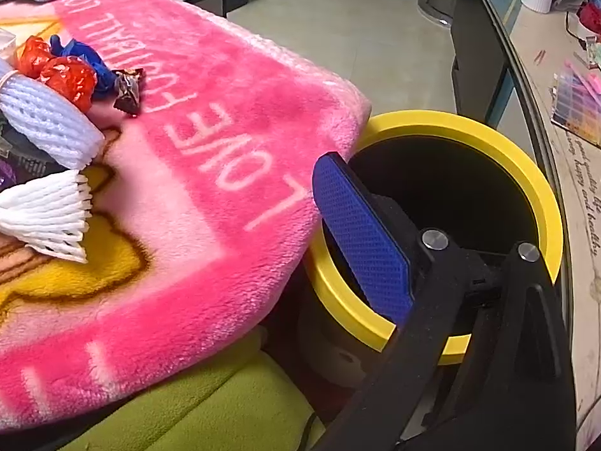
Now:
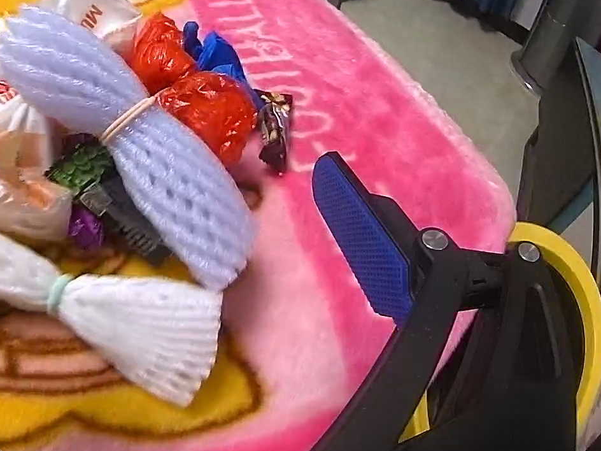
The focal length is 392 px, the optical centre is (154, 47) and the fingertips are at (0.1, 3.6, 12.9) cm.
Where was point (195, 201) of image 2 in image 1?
[48, 117]
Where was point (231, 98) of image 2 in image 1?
[74, 67]
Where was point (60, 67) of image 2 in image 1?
out of view
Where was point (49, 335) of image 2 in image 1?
out of view
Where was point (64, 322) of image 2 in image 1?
out of view
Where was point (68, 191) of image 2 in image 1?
out of view
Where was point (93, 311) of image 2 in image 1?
[10, 209]
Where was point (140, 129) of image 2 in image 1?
[11, 86]
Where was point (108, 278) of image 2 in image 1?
[16, 187]
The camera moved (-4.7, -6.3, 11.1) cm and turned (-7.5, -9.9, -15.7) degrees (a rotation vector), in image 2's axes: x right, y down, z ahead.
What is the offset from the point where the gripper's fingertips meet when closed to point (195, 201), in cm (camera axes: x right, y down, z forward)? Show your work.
In image 1: (48, 117)
Lens distortion: small
With the camera's turn undone = (48, 117) rotated by (7.5, 9.9, 15.7) degrees = (111, 43)
Parallax in y = 43 − 201 = -158 px
Pixels from centre = 43 − 47 = -4 px
Depth = (focal length × move down − pixels from centre × move ahead) ÷ parallax = (392 × (-6.3) − (-4) × 11.1) ÷ (-158) = (-2469.6 − (-44.4)) ÷ (-158) = -2425.2 ÷ (-158) = 15.3 cm
Right of the camera ≈ 1.7 cm
Down from the camera ≈ 6.4 cm
Offset = (right, down, depth) − fingertips = (1.7, 6.4, 15.3) − (0.1, 3.6, 12.9) = (1.6, 2.8, 2.4) cm
Between the fingers? no
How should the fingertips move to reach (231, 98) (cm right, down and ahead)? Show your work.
In image 1: (74, 67)
Lens distortion: small
With the camera's turn undone = (74, 67) rotated by (7.5, 9.9, 15.7) degrees = (146, 3)
Parallax in y = 3 − 98 = -95 px
Pixels from centre = 3 − 47 = -44 px
Depth = (focal length × move down − pixels from centre × move ahead) ÷ parallax = (392 × (-6.3) − (-44) × 11.1) ÷ (-95) = (-2469.6 − (-488.4)) ÷ (-95) = -1981.2 ÷ (-95) = 20.9 cm
Right of the camera = (x − centre x) × depth ÷ focal length = (231 − 154) × 20.9 ÷ 392 = 4.1 cm
Down from the camera = (y − centre y) × depth ÷ focal length = (98 − 47) × 20.9 ÷ 392 = 2.7 cm
Offset = (right, down, depth) − fingertips = (4.1, 2.7, 20.9) − (0.1, 3.6, 12.9) = (4.0, -0.9, 8.0) cm
Between the fingers? no
